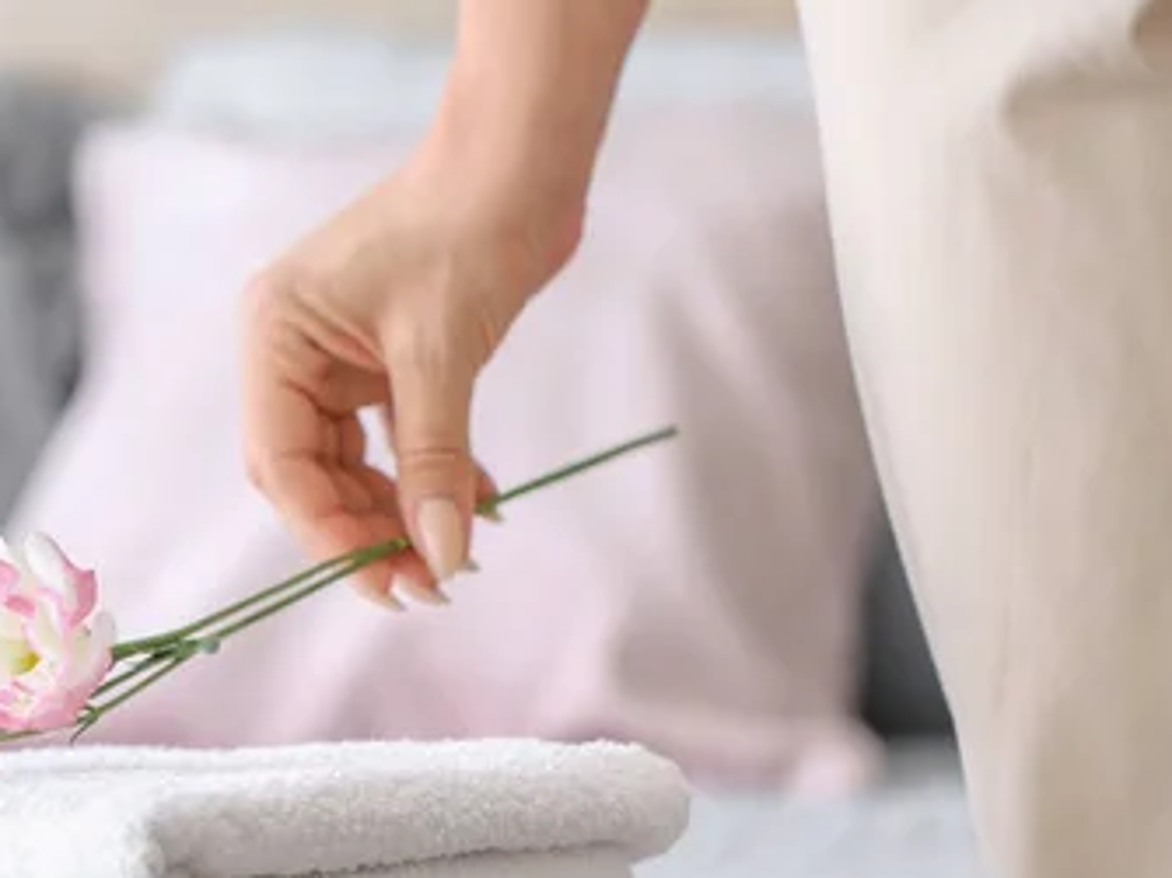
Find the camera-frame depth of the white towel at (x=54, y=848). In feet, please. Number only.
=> 4.3
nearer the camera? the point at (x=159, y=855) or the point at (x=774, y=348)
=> point at (x=159, y=855)
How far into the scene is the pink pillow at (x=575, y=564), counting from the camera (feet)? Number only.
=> 7.6
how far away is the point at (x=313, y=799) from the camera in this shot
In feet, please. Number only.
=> 4.4
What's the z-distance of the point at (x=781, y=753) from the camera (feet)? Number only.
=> 7.6
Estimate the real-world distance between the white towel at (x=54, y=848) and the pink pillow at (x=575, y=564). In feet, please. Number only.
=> 3.4
